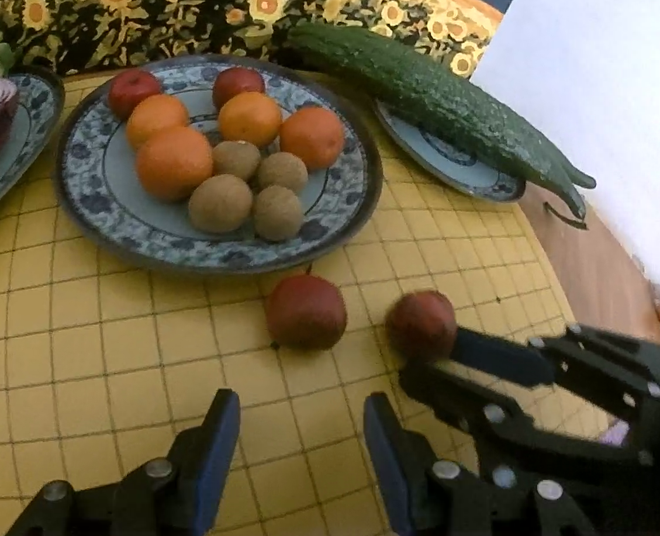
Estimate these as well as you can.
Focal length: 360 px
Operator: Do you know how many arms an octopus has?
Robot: An octopus has eight arms.
Operator: What's the camera depth reading for the round blue-patterned plate at x=344, y=214, in millimetres?
Robot: About 175 millimetres.
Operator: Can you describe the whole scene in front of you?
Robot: A yellow surface with a dark grid holds blue-patterned plates, one of them carrying orange, red and brown round fruits. Long green cucumbers rest on a plate at the right, and two reddish round fruits are near the middle. Black gripper parts reach in from the bottom and right, and a sunflower-patterned cloth is at the back.
Operator: Let me know the depth of pixel x=322, y=185. Answer in millimetres.
Robot: Estimated at 190 millimetres.
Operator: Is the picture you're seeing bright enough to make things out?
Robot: Yes, it's bright enough.
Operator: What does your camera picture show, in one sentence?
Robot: It shows black robot grippers over a yellow gridded surface with fruit, cucumbers and blue-patterned plates.
Operator: How far away from the viewer does the long cucumber at x=437, y=97 sit, in millimetres?
Robot: Estimated at 220 millimetres.
